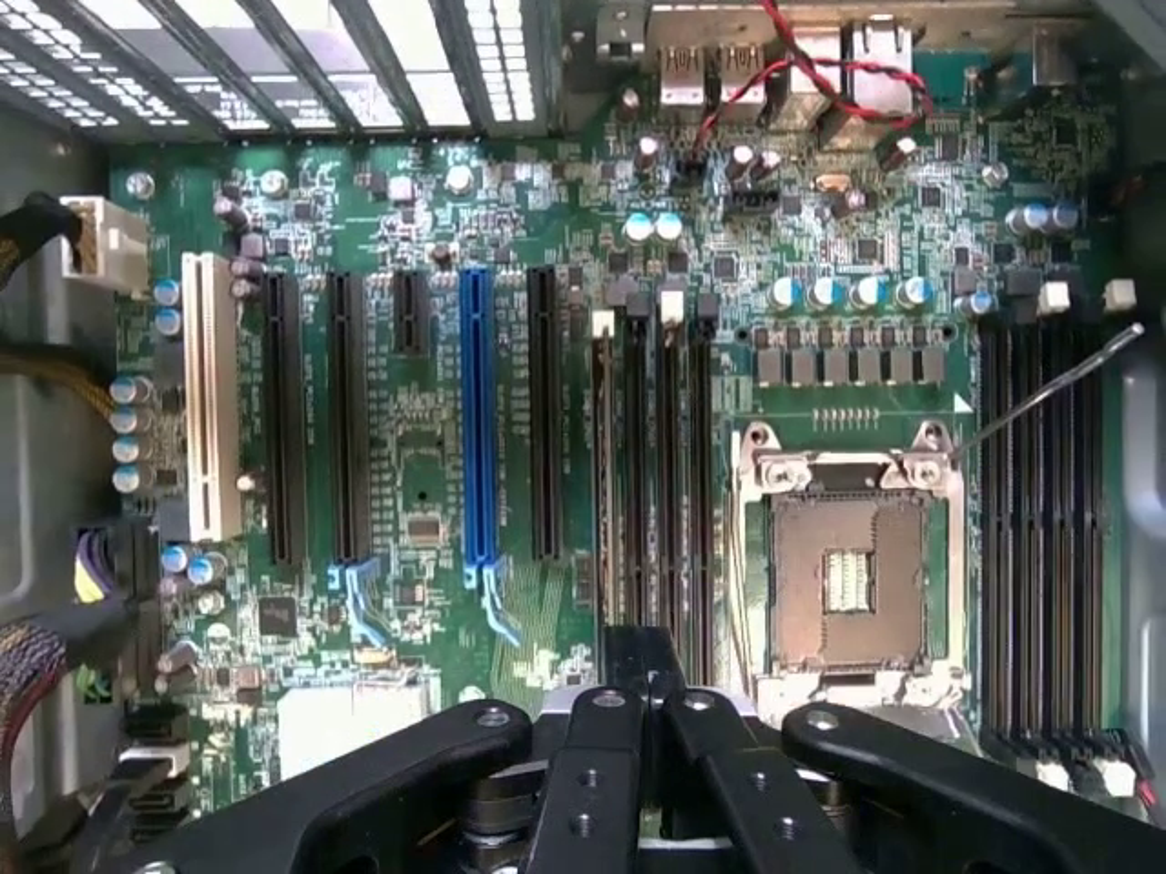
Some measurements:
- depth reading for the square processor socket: 9.0 inches.
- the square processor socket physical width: 1.9 inches.
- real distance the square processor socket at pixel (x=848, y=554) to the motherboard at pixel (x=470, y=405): 5.1 inches.
